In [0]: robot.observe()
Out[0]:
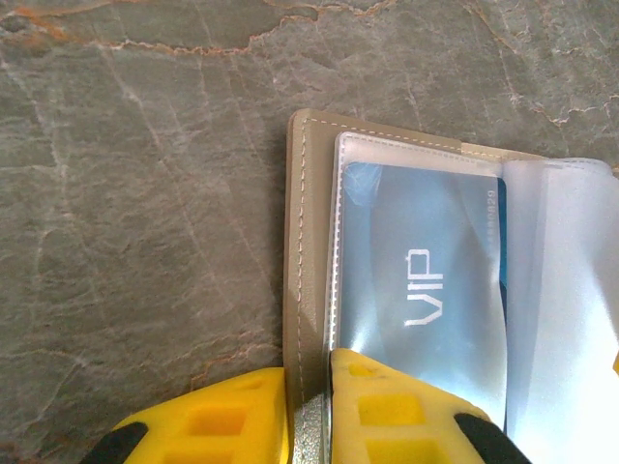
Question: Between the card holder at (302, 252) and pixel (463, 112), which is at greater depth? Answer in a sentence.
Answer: My answer is pixel (463, 112).

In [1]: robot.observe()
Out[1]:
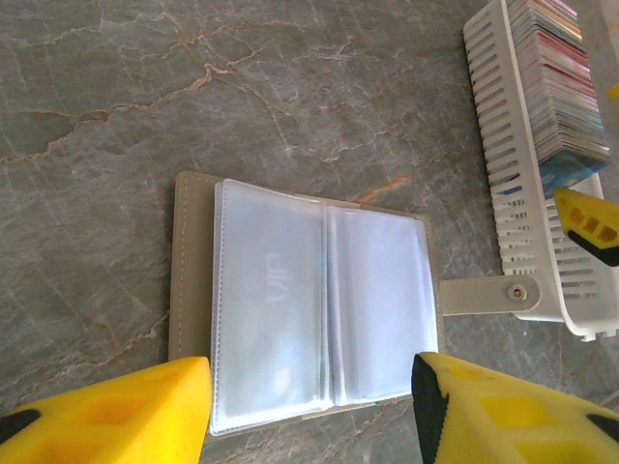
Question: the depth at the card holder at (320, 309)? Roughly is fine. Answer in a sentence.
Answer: That's 17 cm.

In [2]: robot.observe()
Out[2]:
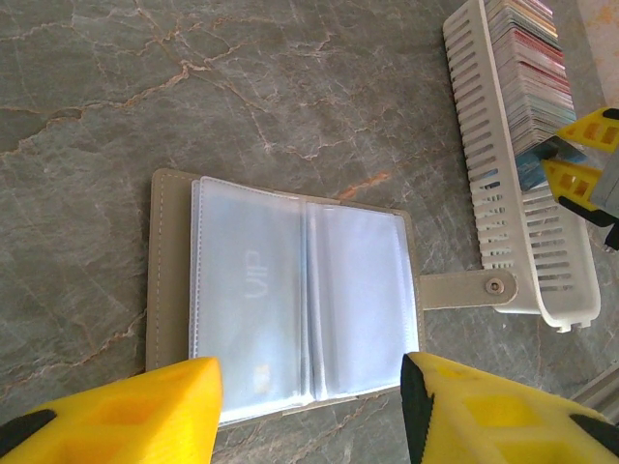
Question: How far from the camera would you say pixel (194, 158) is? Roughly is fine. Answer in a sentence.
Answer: It's roughly 17 cm from the lens.

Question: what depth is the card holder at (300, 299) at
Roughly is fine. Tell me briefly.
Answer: 18 cm or so.

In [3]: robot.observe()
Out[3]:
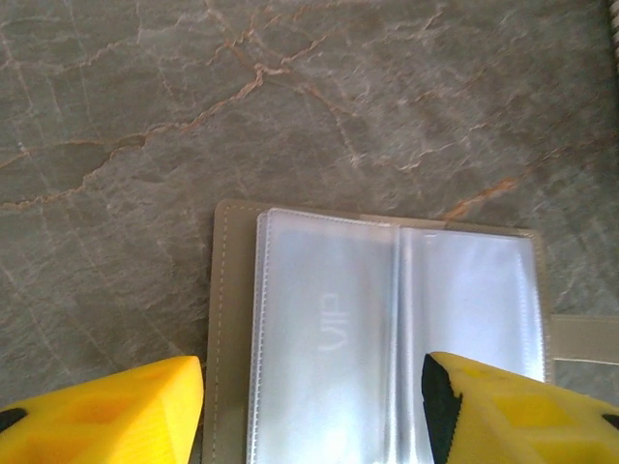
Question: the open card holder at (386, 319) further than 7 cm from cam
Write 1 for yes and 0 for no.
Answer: 1

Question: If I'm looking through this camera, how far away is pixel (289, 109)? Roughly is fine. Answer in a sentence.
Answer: It's about 16 cm away.

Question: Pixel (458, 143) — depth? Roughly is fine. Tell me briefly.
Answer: Roughly 18 cm.

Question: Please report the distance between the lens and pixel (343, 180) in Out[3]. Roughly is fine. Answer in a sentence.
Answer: I'd estimate 16 cm.

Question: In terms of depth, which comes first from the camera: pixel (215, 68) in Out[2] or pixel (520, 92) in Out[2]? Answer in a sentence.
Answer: The closer one is pixel (215, 68) in Out[2].

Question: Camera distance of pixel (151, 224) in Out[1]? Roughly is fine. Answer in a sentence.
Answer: I'd estimate 15 cm.

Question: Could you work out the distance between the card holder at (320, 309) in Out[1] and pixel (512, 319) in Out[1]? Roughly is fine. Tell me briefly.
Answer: ~18 cm

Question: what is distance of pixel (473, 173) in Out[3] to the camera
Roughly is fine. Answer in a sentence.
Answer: It's 18 cm away.

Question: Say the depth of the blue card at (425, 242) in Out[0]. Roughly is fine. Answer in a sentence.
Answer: I'd say 11 cm.

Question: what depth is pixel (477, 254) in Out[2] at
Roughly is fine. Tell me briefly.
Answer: 29 cm from the camera.

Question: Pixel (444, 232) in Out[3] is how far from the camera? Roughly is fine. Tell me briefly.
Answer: Somewhere near 16 cm.

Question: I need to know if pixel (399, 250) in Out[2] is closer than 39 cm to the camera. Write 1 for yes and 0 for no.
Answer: 1

